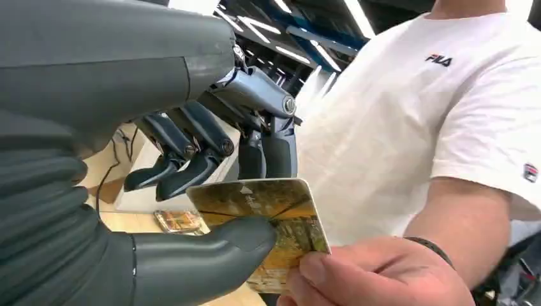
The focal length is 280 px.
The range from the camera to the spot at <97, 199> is 495 mm.
